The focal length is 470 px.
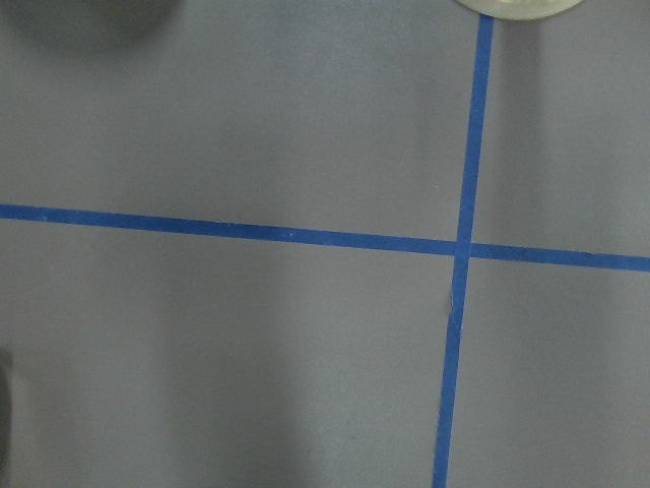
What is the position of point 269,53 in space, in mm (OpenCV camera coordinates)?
(-38, -127, 316)

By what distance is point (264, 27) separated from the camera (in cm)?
31.5

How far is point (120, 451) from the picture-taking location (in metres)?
0.331

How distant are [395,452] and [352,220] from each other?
0.166 m

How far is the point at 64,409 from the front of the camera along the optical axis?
32.9 centimetres

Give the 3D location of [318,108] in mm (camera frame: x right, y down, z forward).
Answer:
(-5, -91, 318)

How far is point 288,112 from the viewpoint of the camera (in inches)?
12.52

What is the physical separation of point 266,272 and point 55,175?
0.520 feet

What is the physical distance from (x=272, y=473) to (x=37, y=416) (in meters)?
0.171

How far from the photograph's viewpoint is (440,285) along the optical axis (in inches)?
12.76

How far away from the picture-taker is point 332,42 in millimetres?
316

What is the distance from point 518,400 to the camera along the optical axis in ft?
1.079

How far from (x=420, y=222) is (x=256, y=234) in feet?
0.371

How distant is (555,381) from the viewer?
328mm

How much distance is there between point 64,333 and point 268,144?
193mm

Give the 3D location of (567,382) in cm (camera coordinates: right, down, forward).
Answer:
(16.9, 9.8, 32.8)

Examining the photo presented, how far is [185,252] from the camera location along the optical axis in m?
0.323

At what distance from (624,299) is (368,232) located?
7.24 inches
